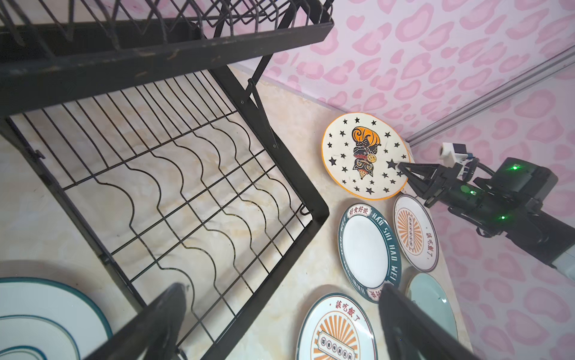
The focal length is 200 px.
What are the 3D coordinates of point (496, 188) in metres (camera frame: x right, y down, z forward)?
(0.409, 0.015, 0.377)

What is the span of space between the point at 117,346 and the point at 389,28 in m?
0.60

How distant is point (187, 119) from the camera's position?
0.33m

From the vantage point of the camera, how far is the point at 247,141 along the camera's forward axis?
0.38 metres

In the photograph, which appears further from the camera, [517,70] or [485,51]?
[517,70]

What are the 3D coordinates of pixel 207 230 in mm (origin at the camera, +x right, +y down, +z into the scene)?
(-106, 69, 292)

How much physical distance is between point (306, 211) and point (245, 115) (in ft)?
0.70

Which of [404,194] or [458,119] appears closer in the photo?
[404,194]

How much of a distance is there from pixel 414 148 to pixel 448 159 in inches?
15.81

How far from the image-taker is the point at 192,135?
328 mm

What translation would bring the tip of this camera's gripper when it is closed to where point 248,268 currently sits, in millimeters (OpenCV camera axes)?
(-47, 76, 211)

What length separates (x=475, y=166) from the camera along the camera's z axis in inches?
17.03

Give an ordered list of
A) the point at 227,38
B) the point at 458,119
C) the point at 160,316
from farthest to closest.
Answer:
the point at 458,119 → the point at 227,38 → the point at 160,316

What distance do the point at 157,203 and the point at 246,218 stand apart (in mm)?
129

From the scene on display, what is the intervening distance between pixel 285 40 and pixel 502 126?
0.80 m

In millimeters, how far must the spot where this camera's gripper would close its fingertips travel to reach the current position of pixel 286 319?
288

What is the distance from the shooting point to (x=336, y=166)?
1.631ft

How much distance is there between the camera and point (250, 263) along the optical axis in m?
0.31

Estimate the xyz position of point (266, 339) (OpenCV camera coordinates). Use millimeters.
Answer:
(-20, 227, 307)

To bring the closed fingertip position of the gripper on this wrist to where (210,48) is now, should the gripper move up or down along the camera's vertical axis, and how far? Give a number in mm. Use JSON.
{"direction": "up", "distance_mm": 124}

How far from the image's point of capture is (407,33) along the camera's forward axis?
1.487ft

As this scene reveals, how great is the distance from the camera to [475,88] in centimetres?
60.2

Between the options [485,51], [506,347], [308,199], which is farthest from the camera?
[506,347]

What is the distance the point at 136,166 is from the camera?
0.898 ft

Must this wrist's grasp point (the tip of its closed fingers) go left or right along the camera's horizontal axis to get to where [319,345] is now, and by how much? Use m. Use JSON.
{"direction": "right", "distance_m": 0.068}

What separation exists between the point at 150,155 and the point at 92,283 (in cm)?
15.8

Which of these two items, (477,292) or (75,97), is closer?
(75,97)
